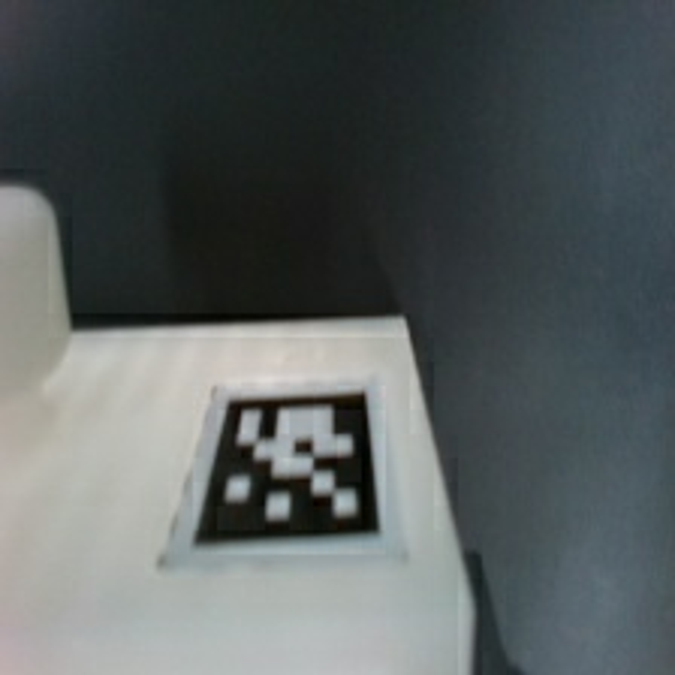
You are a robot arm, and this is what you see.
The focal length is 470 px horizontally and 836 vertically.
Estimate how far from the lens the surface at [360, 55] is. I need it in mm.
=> 75
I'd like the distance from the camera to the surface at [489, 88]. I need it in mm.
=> 77
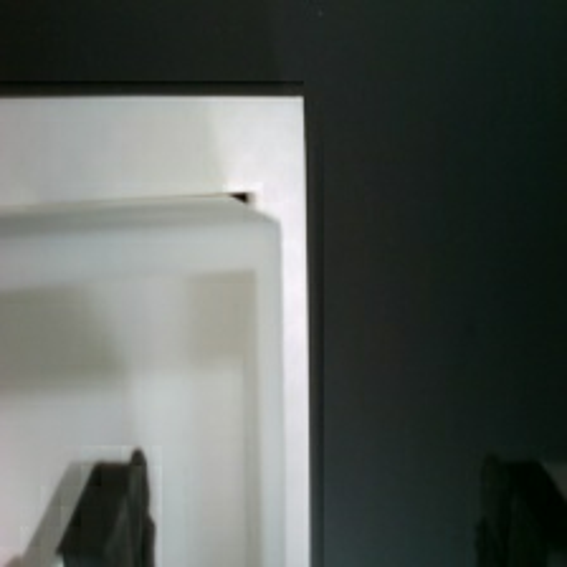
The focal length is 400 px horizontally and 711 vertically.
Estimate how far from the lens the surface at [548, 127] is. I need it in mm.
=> 216
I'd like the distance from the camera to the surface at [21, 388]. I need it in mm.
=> 165
